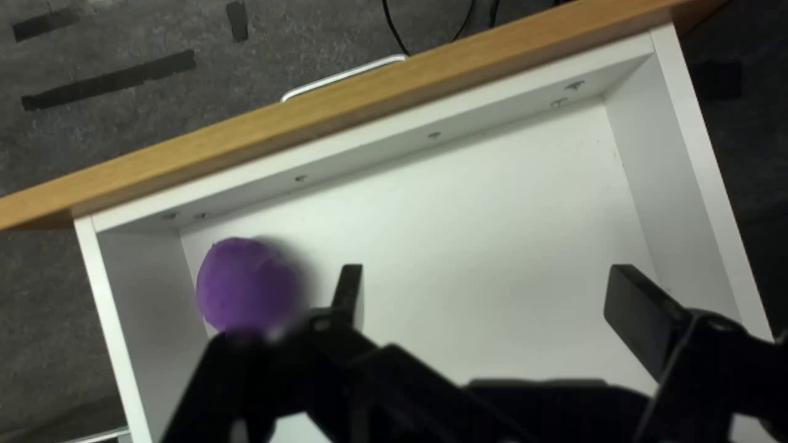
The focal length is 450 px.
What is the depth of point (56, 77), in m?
1.227
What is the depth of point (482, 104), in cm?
27.9
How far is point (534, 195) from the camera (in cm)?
35.5
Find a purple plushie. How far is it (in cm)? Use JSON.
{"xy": [250, 296], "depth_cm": 31.2}
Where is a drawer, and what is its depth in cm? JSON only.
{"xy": [540, 179], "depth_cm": 35.4}
